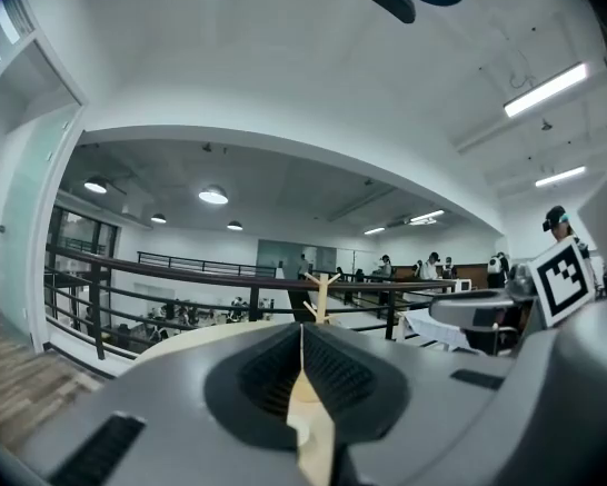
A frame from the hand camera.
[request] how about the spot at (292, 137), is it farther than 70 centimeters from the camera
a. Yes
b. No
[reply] a.
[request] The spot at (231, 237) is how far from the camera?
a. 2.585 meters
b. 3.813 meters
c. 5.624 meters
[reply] c.
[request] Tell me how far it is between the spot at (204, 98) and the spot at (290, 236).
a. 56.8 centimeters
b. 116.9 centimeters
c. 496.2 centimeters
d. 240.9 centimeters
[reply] c.
